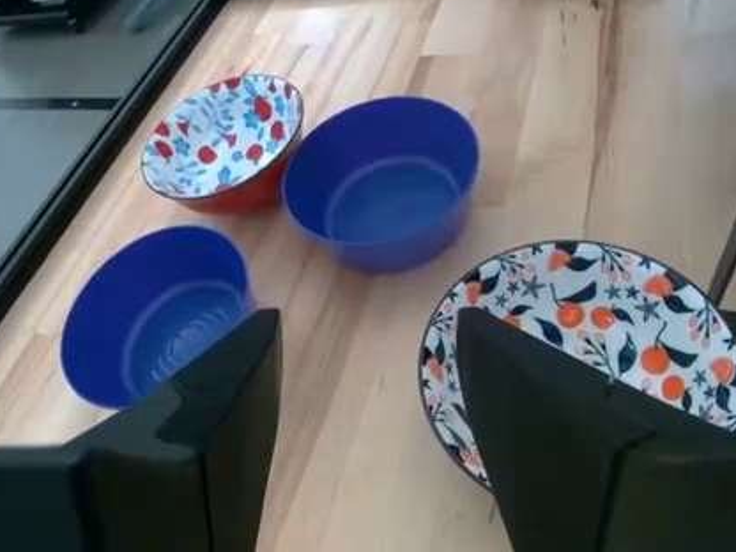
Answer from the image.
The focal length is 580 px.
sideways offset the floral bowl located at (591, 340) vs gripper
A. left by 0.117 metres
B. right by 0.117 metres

B

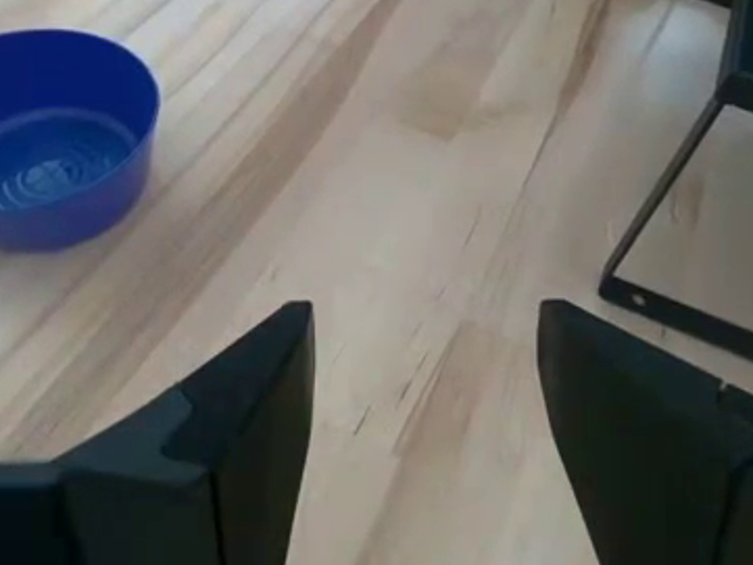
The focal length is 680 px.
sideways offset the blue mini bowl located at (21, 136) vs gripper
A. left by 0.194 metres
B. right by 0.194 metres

A

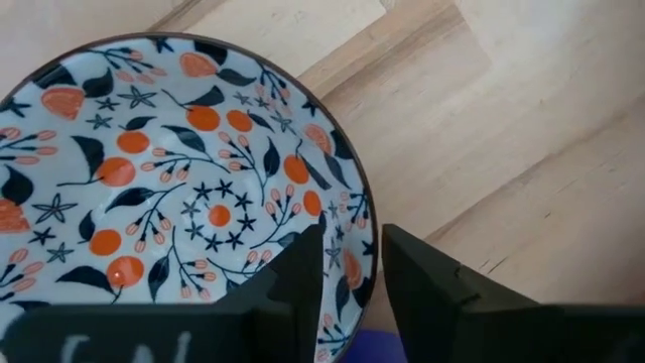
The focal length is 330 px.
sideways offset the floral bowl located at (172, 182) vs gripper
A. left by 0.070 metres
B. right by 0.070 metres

A

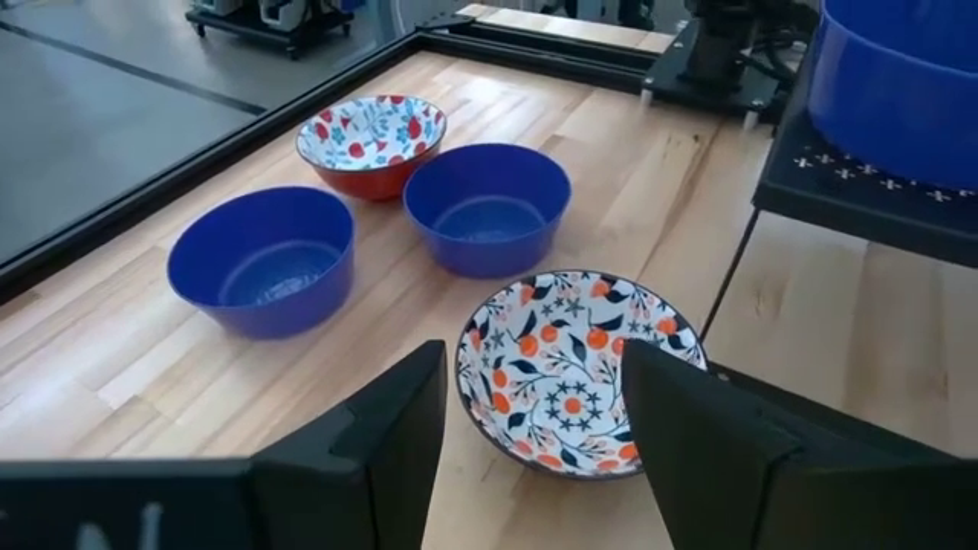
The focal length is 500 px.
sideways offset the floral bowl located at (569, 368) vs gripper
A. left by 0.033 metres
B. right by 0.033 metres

B

